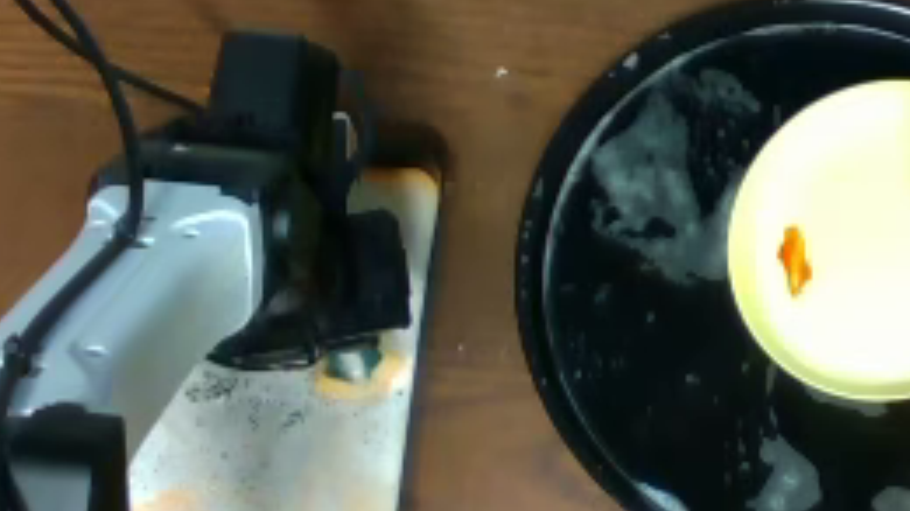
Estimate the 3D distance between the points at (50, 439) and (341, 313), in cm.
35.6
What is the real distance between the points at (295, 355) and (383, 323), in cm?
5.2
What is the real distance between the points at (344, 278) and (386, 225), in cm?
4.4
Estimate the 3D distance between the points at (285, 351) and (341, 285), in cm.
5.9
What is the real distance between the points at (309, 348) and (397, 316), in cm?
5.0
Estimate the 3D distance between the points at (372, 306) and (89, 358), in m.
0.316
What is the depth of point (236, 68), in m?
0.731
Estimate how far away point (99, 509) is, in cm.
45.9
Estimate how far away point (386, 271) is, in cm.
82.8
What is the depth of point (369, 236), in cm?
83.4
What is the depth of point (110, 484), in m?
0.466
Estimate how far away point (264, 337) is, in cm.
82.9
